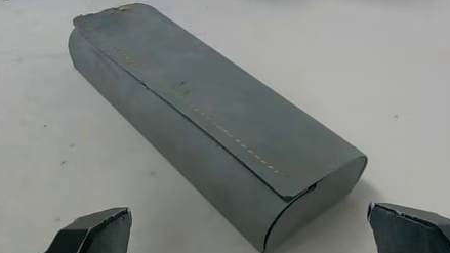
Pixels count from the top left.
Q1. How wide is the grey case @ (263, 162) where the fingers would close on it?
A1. The grey case @ (263, 162) has a width of 5.0cm.

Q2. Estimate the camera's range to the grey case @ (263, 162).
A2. The camera is separated from the grey case @ (263, 162) by 13.6cm.

